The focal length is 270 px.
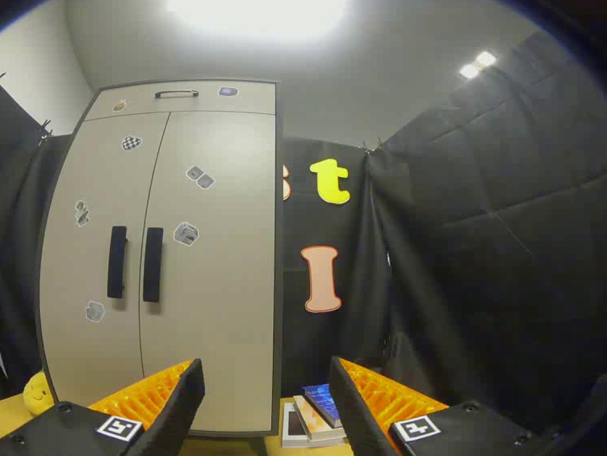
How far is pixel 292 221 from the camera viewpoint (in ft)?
3.577

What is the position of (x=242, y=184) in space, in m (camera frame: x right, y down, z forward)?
(-0.119, -0.100, 0.499)

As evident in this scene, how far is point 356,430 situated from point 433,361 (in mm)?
878

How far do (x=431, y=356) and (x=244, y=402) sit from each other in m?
0.681

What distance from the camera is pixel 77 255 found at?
1.216ft

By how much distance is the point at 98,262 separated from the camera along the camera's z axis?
382 mm

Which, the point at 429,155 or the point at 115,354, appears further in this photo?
the point at 429,155

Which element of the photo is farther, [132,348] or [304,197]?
[304,197]

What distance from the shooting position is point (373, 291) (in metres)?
0.978

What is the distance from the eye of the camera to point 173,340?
0.385m

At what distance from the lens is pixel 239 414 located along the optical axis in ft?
1.230

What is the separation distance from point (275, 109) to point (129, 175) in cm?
38.5

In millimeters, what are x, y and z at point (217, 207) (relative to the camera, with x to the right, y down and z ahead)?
(-163, -47, 473)

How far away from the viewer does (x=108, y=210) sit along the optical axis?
1.354 feet

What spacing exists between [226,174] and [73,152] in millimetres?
413

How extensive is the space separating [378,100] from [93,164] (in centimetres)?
194.9

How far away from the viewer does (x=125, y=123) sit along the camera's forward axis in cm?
47.4

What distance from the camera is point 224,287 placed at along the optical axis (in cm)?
43.7

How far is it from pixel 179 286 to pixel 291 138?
1051 millimetres

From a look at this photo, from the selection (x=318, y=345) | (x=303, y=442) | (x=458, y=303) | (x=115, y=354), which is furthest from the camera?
(x=318, y=345)

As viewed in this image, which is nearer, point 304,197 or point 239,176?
point 239,176

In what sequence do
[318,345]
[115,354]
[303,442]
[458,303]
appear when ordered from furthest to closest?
[318,345] > [458,303] > [303,442] > [115,354]

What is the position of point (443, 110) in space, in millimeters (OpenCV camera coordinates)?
(571, -539, 820)
